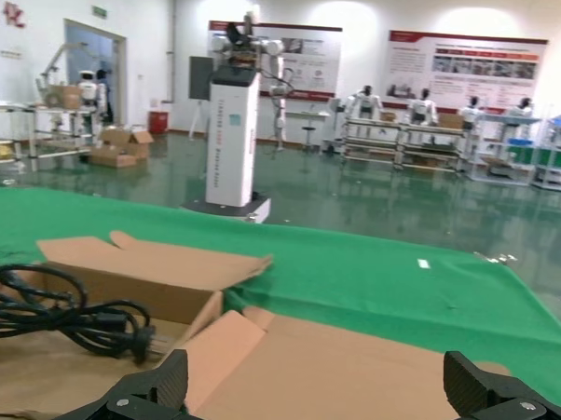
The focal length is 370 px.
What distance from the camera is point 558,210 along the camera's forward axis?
4196 mm

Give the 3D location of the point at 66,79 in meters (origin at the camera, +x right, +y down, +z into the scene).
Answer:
(-3.078, -1.879, 5.254)

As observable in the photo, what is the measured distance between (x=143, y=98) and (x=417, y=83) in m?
4.774

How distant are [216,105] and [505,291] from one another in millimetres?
2244

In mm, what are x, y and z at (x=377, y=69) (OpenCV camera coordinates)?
(1647, -2383, 6110)

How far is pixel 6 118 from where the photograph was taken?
4.440m

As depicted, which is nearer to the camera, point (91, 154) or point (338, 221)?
point (338, 221)

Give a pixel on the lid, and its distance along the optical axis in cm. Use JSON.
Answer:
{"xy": [362, 363], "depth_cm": 39.7}

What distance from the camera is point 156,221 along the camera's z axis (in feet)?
2.650

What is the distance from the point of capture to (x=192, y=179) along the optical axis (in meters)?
4.427

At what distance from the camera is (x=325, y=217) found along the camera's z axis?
3419 mm

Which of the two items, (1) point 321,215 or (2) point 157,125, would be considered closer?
(1) point 321,215

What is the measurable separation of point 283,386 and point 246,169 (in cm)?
234.4

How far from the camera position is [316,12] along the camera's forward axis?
605.5cm

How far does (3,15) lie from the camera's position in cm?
441.6

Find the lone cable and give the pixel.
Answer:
(72, 318)

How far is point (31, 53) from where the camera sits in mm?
4766

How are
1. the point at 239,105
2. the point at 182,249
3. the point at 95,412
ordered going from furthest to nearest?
1. the point at 239,105
2. the point at 182,249
3. the point at 95,412

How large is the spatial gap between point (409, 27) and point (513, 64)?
173.3 centimetres
